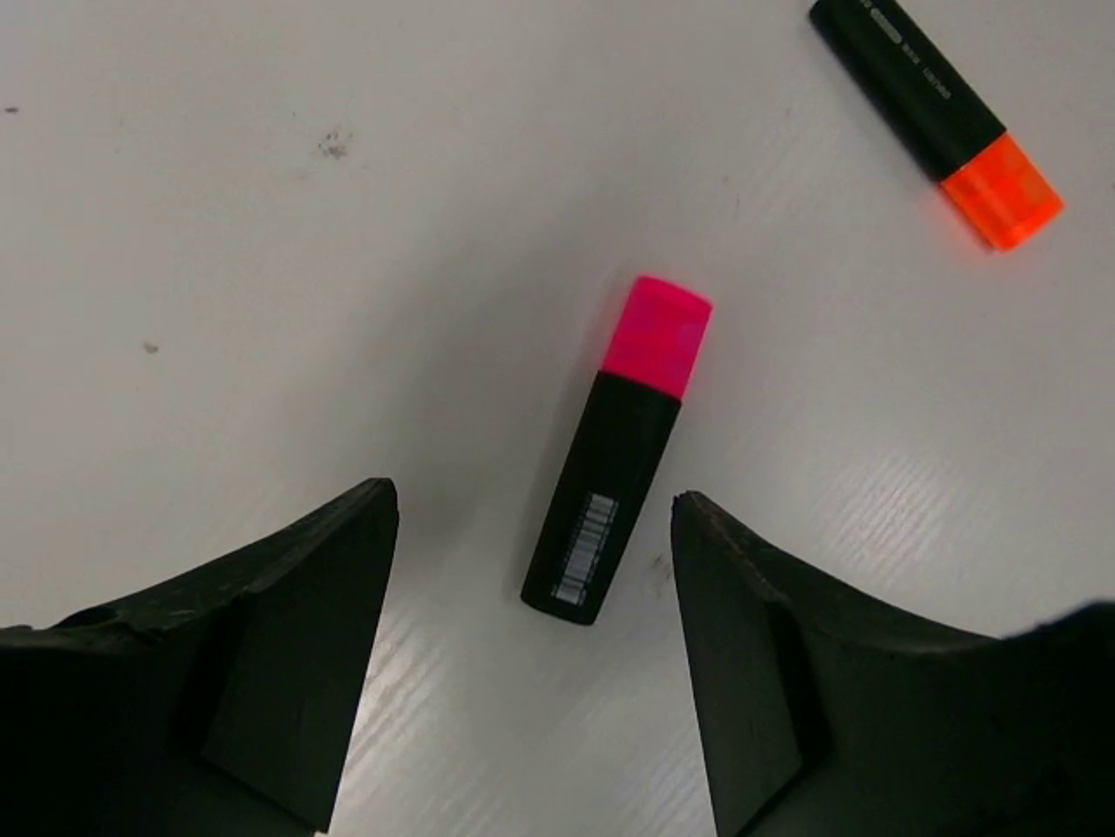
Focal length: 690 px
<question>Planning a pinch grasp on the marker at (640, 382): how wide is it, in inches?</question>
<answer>My estimate is 1.0 in.</answer>
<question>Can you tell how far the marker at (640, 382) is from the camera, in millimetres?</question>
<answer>Approximately 200 mm.</answer>
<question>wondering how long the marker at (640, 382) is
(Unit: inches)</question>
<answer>Best guess, 4.1 in.</answer>
